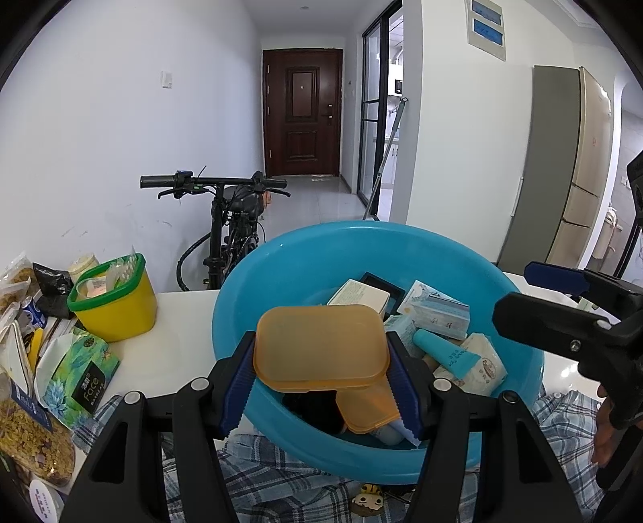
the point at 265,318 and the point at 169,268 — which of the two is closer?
the point at 265,318

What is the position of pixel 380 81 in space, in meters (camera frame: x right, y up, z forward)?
(0.557, 1.761, 1.741)

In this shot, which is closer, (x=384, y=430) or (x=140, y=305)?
(x=384, y=430)

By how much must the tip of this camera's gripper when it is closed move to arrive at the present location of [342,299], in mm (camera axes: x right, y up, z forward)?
(25, 2, 152)

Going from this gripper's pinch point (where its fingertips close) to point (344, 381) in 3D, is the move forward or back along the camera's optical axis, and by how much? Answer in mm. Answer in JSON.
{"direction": "back", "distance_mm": 35}

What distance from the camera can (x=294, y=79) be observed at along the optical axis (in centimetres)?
291.5

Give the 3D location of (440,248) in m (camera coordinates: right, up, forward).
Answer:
(0.179, 0.034, 0.338)

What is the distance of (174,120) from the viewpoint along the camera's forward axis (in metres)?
0.873

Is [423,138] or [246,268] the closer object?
[246,268]

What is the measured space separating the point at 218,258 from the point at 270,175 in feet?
11.259

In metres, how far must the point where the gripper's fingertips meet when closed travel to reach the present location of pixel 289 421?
0.060

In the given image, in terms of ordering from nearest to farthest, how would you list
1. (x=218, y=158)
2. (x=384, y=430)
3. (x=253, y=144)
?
(x=384, y=430)
(x=218, y=158)
(x=253, y=144)

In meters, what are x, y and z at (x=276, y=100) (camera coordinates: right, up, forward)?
(-0.680, 2.622, 3.085)

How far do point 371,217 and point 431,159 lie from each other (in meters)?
1.295

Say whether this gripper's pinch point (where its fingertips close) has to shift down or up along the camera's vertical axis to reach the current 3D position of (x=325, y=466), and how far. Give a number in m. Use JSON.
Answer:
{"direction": "down", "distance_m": 0.074}

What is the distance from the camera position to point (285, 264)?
31.8 centimetres

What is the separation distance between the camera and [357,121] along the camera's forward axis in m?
2.655

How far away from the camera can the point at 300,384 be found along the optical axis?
0.096m

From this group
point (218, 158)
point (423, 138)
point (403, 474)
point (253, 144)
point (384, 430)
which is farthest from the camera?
point (253, 144)

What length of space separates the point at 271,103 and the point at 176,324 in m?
3.890

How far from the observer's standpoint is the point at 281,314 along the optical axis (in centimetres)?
11.6

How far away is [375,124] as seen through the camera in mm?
2183

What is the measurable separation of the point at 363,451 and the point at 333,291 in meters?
0.263

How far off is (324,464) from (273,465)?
10.6 cm

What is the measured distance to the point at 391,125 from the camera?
2150 mm

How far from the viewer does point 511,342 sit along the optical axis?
0.669 ft

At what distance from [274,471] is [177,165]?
1.285 m
